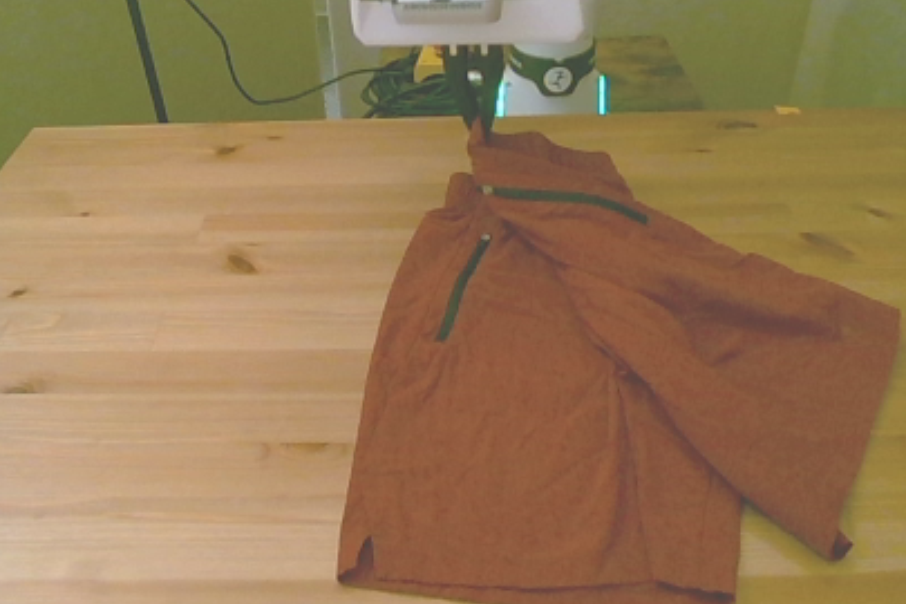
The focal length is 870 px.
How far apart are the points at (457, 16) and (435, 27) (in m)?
0.02
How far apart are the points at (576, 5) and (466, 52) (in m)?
0.11
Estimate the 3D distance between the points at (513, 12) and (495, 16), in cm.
1.6
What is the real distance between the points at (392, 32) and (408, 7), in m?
0.03
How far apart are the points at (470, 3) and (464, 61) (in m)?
0.06
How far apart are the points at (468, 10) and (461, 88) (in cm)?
7.9
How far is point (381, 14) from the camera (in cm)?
75.3
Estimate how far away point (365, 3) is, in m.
0.75
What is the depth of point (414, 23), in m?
0.75
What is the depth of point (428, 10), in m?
0.74
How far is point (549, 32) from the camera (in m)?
0.72
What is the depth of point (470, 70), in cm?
76.9
